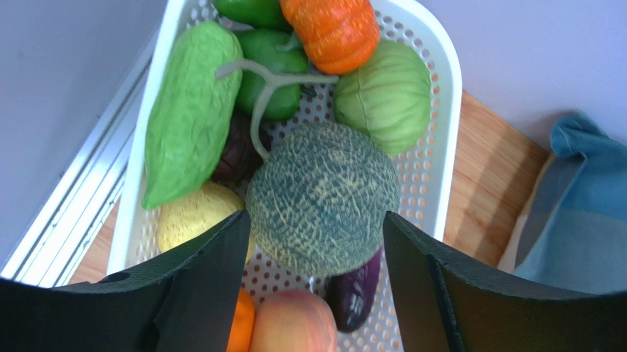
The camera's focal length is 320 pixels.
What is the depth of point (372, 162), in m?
0.219
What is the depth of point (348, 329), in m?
0.299
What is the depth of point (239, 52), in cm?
21.7
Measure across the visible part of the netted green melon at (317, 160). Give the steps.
Actual size ≈ 9.3 cm
Edge pixels: (254, 174), (379, 147)
Size in pixels = √((379 - 254)² + (174 - 147)²) = 128 px
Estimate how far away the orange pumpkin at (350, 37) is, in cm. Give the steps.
Actual size ≈ 5.6 cm
Edge pixels: (299, 37), (379, 37)
Size in pixels = 379 - 299 = 80 px
Distance = focal length × actual size / size in pixels = 320 × 5.6 / 80 = 22.4 cm
